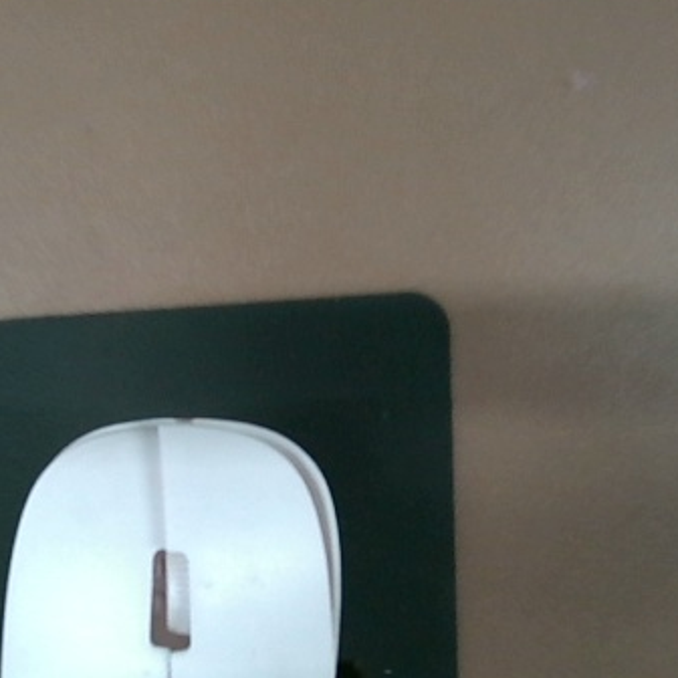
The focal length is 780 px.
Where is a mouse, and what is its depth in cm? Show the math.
Pixel: (174, 588)
Opposite edges: (1, 661), (335, 661)
Apparent size = 335 − 1 = 334 px
Actual size ≈ 6.2 cm
Distance = focal length × actual size / apparent size = 780 × 6.2 / 334 = 14.5 cm
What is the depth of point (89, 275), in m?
0.21
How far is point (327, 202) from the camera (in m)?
0.21
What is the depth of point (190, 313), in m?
0.21
